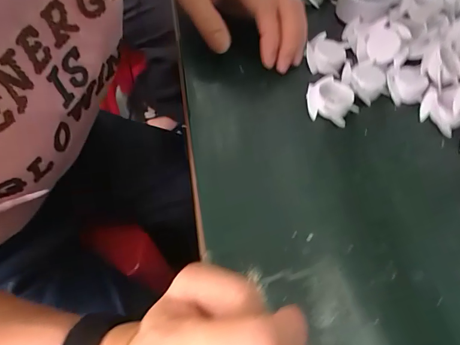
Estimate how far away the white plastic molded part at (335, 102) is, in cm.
26.4
